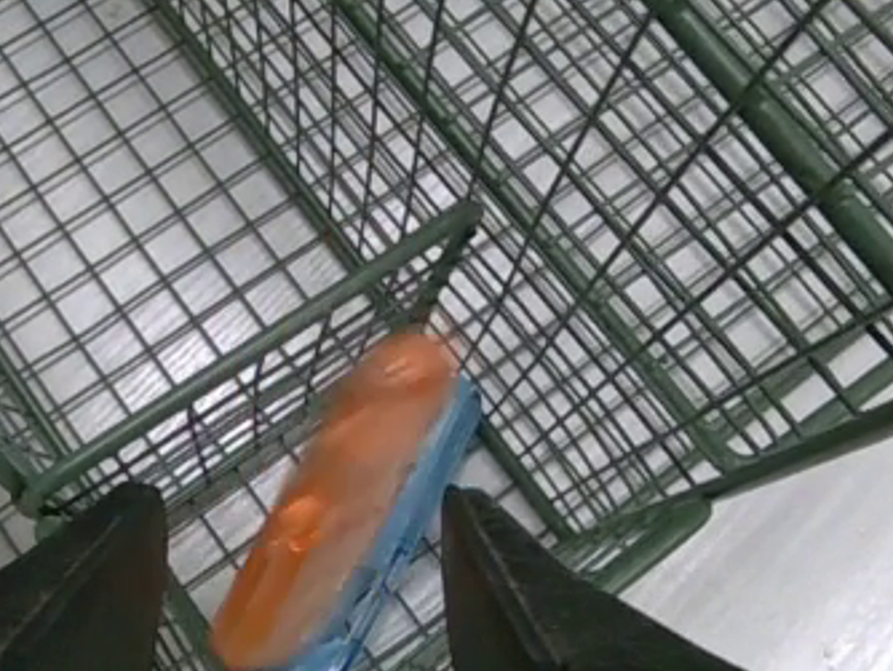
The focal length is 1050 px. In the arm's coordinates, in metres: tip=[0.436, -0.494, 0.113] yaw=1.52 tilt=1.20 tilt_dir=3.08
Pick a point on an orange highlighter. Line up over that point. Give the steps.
Orange highlighter: at (322, 525)
Going straight down, the gripper lands at: (301, 565)
Offset right in the image ≈ 0.005 m
Offset up in the image ≈ 0.008 m
Image right, in the arm's axes = (cos(yaw), sin(yaw)) = (cos(1.52), sin(1.52)) = (0.051, 0.999)
Image up, in the arm's axes = (-sin(yaw), cos(yaw)) = (-0.999, 0.051)
Move = offset right × image right + offset up × image up = 0.005 × (0.051, 0.999) + 0.008 × (-0.999, 0.051) = (-0.008, 0.005) m
Target = tip + move = (0.436, -0.494) + (-0.008, 0.005) = (0.428, -0.489) m
Distance to move = √((-0.008)² + 0.005²) = 0.009 m
Lined up already (within 0.02 m)? 0.009 < 0.02, so yes
